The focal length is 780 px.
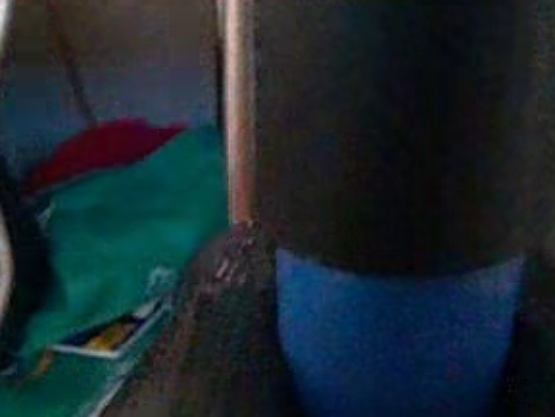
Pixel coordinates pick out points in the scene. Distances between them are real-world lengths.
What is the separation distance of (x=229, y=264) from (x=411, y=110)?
26mm

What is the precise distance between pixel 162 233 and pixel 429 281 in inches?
23.21

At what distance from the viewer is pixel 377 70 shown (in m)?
0.055

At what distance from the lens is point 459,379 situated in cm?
6.4

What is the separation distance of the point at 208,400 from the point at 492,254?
0.082 feet

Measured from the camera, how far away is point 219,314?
0.223 ft

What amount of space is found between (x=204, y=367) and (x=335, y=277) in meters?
0.013

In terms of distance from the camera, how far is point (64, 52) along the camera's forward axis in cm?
81.3

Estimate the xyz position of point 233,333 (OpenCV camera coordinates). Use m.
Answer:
(-0.004, 0.011, 0.067)

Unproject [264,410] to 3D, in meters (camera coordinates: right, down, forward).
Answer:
(-0.001, 0.016, 0.062)

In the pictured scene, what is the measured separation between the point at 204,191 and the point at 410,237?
0.630 m

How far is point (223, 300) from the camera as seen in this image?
6.9 cm

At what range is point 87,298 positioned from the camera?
0.600m

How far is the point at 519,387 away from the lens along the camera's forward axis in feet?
0.224

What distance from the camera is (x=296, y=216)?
0.199 ft

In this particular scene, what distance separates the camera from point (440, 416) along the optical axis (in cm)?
6.6

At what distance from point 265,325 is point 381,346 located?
1.1 centimetres

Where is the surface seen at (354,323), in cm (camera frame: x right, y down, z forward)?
(0.6, 0.9, 6.2)
